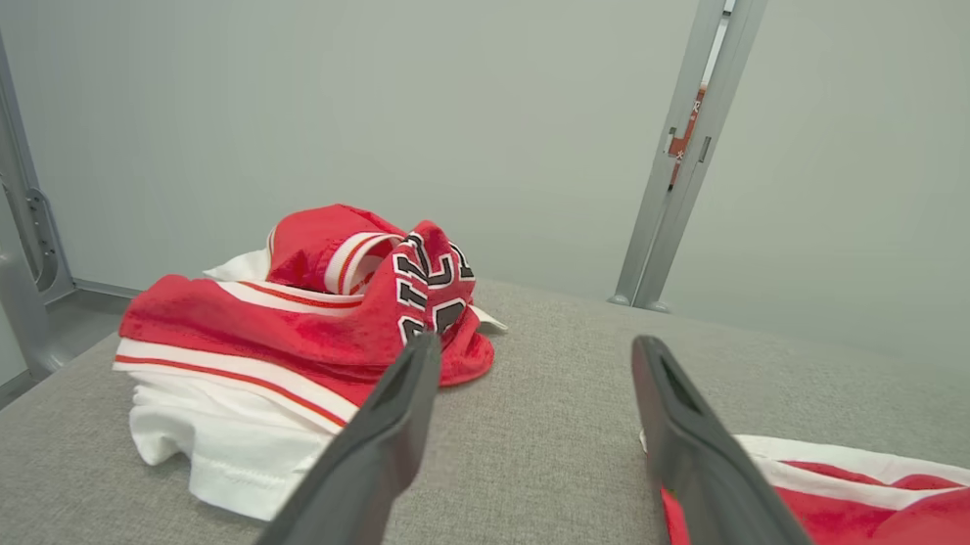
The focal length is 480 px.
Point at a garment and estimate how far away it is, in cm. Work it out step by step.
Location: (257, 351)
Edges: (139, 450), (449, 240)
Apparent size = √((449 - 139)² + (450 - 240)²) = 374 px
True size ≈ 18.8 cm
Depth = focal length · true size / apparent size = 480 · 18.8 / 374 = 24.1 cm
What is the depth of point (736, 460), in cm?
7.4
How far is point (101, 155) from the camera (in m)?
0.726
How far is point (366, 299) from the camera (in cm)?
24.8
